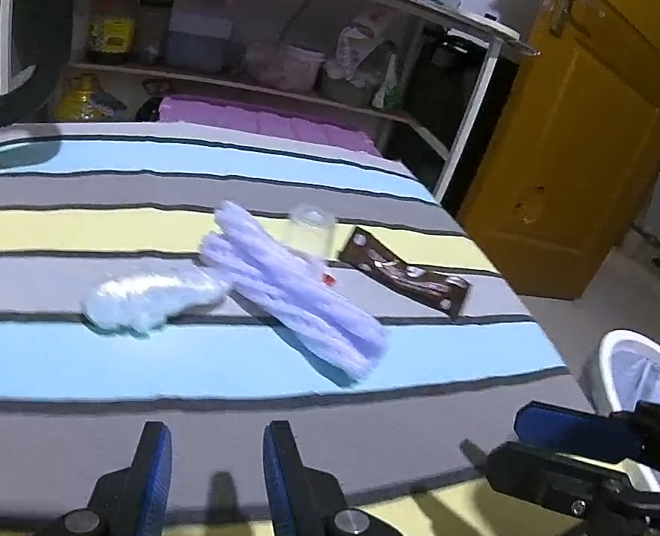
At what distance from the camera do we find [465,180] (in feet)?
4.023

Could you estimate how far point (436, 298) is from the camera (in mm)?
296

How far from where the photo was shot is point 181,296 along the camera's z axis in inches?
8.14

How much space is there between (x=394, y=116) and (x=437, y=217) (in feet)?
2.996

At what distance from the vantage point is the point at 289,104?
118.6cm

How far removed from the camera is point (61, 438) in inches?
5.64

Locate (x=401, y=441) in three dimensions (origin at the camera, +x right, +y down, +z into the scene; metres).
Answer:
(0.036, 0.080, 0.203)

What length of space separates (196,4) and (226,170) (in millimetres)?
869

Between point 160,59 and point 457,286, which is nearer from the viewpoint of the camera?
point 457,286

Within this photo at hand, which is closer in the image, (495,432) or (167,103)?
(495,432)

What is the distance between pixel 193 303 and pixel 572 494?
18.4 centimetres

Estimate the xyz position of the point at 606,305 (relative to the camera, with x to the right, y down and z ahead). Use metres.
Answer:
(1.293, 0.129, 1.821)

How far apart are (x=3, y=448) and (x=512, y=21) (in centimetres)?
168.0

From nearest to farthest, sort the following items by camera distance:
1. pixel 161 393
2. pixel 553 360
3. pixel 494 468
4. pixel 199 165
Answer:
pixel 494 468
pixel 161 393
pixel 553 360
pixel 199 165

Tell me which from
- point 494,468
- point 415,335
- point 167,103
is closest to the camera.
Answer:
point 494,468

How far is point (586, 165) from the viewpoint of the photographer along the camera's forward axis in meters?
1.242

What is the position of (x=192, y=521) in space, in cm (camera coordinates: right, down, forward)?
(-4.6, 9.1, 13.9)

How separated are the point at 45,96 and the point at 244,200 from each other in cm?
16.5

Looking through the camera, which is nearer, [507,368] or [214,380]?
[214,380]

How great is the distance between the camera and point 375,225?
0.364 meters

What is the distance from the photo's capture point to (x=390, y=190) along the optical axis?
43.5 centimetres

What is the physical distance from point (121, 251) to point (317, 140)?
2.878ft

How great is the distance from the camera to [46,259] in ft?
0.712
